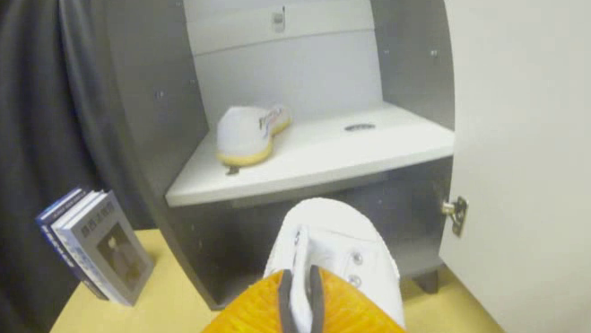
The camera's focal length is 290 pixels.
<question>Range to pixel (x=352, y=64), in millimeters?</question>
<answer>507 millimeters.</answer>
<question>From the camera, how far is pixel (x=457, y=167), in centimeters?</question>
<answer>Roughly 31.0 centimeters from the viewpoint.</answer>
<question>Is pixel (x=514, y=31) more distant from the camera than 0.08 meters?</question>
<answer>Yes</answer>
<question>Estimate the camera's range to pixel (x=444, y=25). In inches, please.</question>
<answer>I'd say 10.6 inches.</answer>
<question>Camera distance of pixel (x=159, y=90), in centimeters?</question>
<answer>Somewhere near 31.1 centimeters.</answer>
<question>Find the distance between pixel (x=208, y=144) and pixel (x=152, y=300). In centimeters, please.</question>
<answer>About 41.1 centimeters.</answer>
